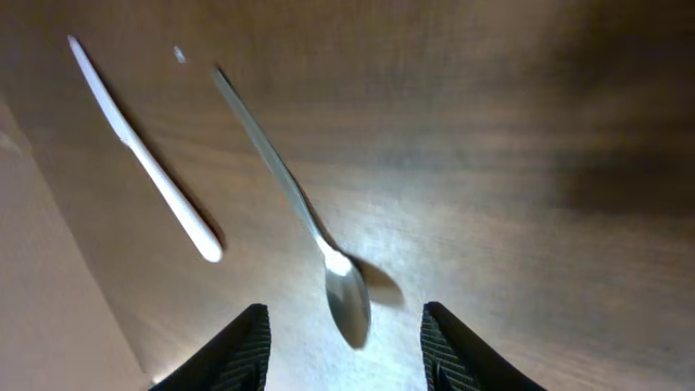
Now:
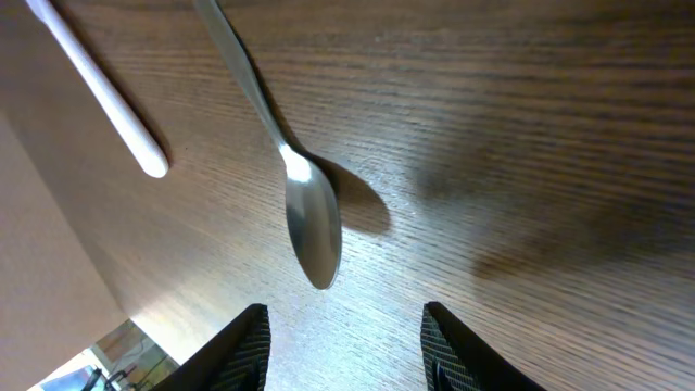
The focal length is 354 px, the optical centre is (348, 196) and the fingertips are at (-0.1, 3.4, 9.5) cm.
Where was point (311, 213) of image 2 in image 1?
[347, 293]
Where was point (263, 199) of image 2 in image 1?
[304, 279]
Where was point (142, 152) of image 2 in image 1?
[201, 240]
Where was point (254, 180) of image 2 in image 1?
[297, 265]
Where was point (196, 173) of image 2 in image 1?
[246, 257]
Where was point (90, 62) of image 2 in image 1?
[163, 173]
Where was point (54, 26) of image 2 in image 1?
[137, 148]
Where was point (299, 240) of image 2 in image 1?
[338, 314]
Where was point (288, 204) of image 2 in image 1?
[328, 286]
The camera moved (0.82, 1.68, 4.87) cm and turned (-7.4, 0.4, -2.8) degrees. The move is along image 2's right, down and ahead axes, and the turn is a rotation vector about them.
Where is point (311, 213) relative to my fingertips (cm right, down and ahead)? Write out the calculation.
Match in image 1: (347, 293)
Lens distortion: small
Without the rotation = (347, 293) rotated by (7.4, -0.4, 2.8) degrees = (341, 245)
Shift in y = 245 - 213 = 32 px
Pixels from centre = 245 - 196 = 49 px
Depth = (focal length * move down - pixels from centre * move ahead) / shift = (354 * 1.68 - 49 * 4.87) / 32 = (594.72 - 238.63) / 32 = 356.09 / 32 = 11.1 cm
Right of the camera = (x - centre x) * depth / focal length = (311 - 348) * 11.1 / 354 = -1.2 cm
Down from the camera = (y - centre y) * depth / focal length = (213 - 196) * 11.1 / 354 = 0.5 cm
Offset = (right, down, depth) - fingertips = (-1.2, 0.5, 11.1) - (-0.1, 3.4, 9.5) = (-1.1, -2.9, 1.6) cm
Between the fingers? no
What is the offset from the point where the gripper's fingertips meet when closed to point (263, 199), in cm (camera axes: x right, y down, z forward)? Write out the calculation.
Match in image 1: (304, 279)
Lens distortion: small
Without the rotation = (304, 279) rotated by (7.4, -0.4, 2.8) degrees = (300, 230)
Shift in x = 300 - 263 = 37 px
Pixels from centre = 300 - 348 = -48 px
Depth = (focal length * move right - pixels from centre * move ahead) / shift = (354 * 0.82 - (-48) * 4.87) / 37 = (290.28 - (-233.76)) / 37 = 524.04 / 37 = 14.2 cm
Right of the camera = (x - centre x) * depth / focal length = (263 - 348) * 14.2 / 354 = -3.4 cm
Down from the camera = (y - centre y) * depth / focal length = (199 - 196) * 14.2 / 354 = 0.1 cm
Offset = (right, down, depth) - fingertips = (-3.4, 0.1, 14.2) - (-0.1, 3.4, 9.5) = (-3.3, -3.3, 4.7) cm
Between the fingers? no
